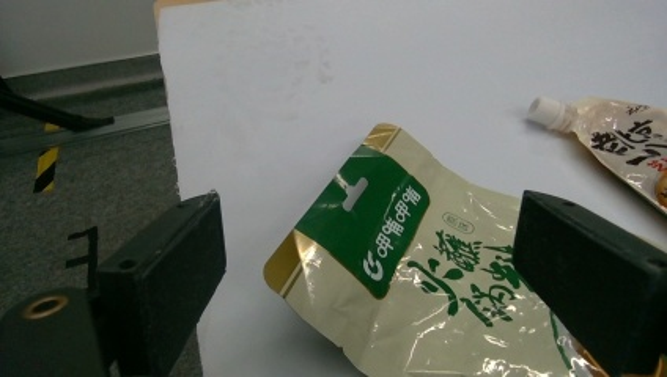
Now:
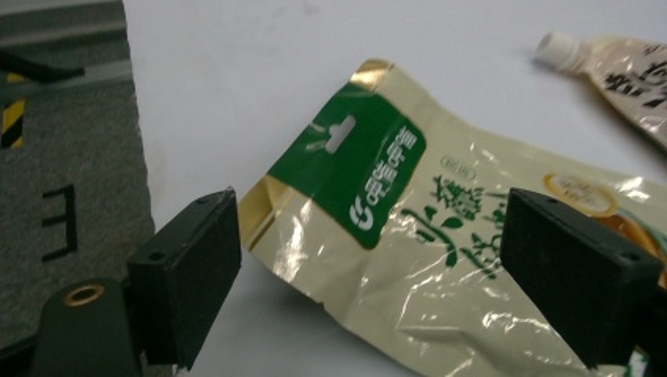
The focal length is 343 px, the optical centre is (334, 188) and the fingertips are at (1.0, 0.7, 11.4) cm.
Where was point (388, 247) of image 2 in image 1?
[396, 297]
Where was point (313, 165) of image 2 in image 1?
[332, 221]
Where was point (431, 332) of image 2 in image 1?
[435, 375]
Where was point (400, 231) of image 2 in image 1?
[406, 282]
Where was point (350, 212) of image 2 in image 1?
[363, 265]
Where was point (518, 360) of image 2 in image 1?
out of view
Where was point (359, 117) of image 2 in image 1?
[371, 176]
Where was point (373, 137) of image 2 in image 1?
[383, 195]
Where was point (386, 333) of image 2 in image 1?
[395, 375]
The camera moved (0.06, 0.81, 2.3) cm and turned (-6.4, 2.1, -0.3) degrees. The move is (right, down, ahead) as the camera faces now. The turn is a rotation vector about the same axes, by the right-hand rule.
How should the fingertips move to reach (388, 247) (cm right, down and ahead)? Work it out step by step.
In image 1: (396, 297)
Lens distortion: small
Without the rotation = (396, 297) rotated by (6.4, -2.1, 0.3) degrees = (381, 256)
Disparity in y = 256 - 247 = 9 px, too small to triangulate
Depth: about 14.0 cm
Right of the camera = (x - centre x) * depth / focal length = (388 - 334) * 14.0 / 343 = 2.2 cm
Down from the camera = (y - centre y) * depth / focal length = (247 - 188) * 14.0 / 343 = 2.4 cm
Offset = (right, down, depth) - fingertips = (2.2, 2.4, 14.0) - (1.0, 0.7, 11.4) = (1.2, 1.7, 2.6) cm
Would closing now pinch that exact spot? no
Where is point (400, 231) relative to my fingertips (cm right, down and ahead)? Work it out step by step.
In image 1: (406, 282)
Lens distortion: small
Without the rotation = (406, 282) rotated by (6.4, -2.1, 0.3) degrees = (391, 242)
Disparity in y = 242 - 231 = 11 px
Pixels from centre = 242 - 188 = 54 px
Depth = (focal length * move down - pixels from centre * move ahead) / disparity = (343 * 0.81 - 54 * 2.3) / 11 = (277.83 - 124.2) / 11 = 153.63 / 11 = 14.0 cm
Right of the camera = (x - centre x) * depth / focal length = (400 - 334) * 14.0 / 343 = 2.7 cm
Down from the camera = (y - centre y) * depth / focal length = (231 - 188) * 14.0 / 343 = 1.8 cm
Offset = (right, down, depth) - fingertips = (2.7, 1.8, 14.0) - (1.0, 0.7, 11.4) = (1.7, 1.1, 2.6) cm
Would closing now pinch that exact spot? no
